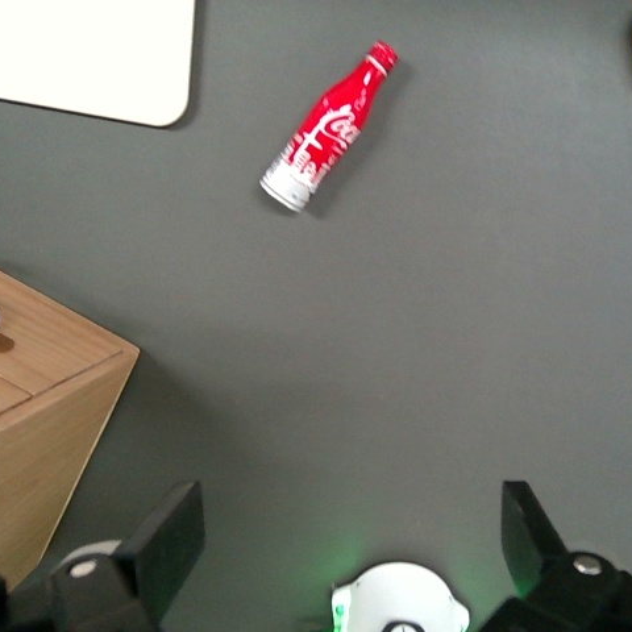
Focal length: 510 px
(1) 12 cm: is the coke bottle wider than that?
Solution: no
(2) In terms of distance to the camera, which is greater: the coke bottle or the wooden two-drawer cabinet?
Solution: the coke bottle
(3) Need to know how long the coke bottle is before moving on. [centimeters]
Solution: around 18.9 cm
